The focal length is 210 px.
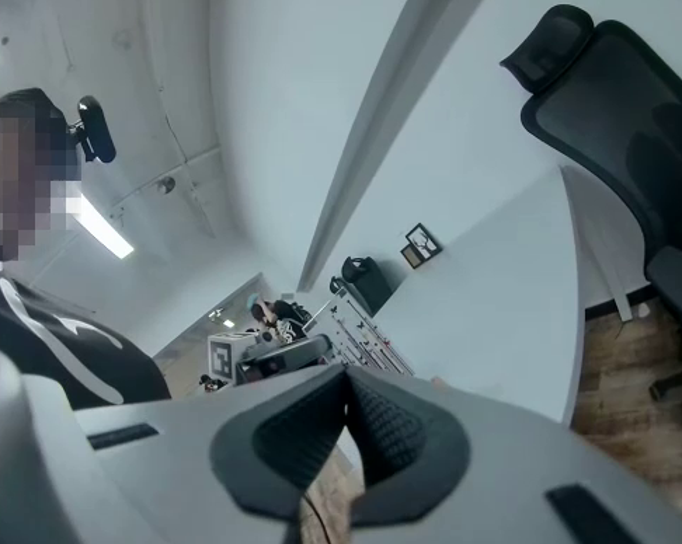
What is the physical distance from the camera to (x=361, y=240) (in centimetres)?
155.1

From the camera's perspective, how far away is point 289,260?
2.536m

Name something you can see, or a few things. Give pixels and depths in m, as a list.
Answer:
- card (371, 345): 0.249 m

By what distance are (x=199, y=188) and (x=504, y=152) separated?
9.575ft

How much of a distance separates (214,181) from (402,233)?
242.2 centimetres

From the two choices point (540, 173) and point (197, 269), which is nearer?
point (540, 173)

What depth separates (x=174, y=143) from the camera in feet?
4.826

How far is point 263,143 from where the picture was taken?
1.393m

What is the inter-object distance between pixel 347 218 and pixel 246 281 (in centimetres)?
233.8

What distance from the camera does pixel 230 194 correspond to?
2628 mm

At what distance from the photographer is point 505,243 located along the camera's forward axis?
469 mm

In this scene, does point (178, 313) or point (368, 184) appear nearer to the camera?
point (368, 184)

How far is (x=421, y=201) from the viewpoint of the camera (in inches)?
39.06

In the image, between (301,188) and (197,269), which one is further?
(197,269)

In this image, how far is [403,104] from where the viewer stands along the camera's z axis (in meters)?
0.734

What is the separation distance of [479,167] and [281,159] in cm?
123.9

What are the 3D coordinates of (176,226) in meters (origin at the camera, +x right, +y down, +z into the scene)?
(-2.325, -0.619, 2.568)

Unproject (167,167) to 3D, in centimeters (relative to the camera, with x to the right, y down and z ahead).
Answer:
(-183.4, -106.9, 175.9)
